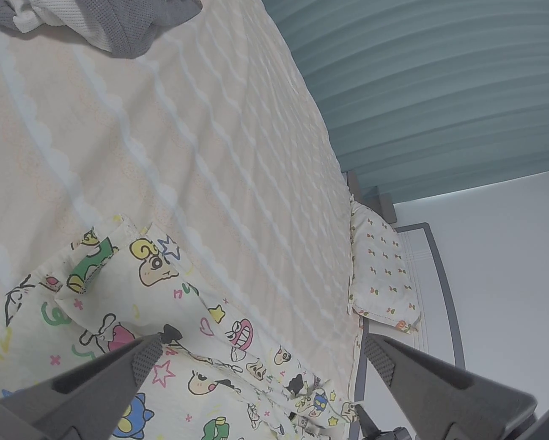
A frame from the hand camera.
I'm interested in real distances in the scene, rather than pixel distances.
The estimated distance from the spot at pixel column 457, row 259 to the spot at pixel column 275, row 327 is 122.5 cm.
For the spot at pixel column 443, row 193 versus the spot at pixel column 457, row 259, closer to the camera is the spot at pixel column 457, row 259.
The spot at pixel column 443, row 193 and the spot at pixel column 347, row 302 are 133.4 cm apart.
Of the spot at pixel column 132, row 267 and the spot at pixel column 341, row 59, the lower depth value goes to the spot at pixel column 132, row 267.
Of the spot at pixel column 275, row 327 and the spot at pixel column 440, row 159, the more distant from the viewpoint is the spot at pixel column 440, row 159.
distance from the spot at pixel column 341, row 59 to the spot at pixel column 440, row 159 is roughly 95.3 cm
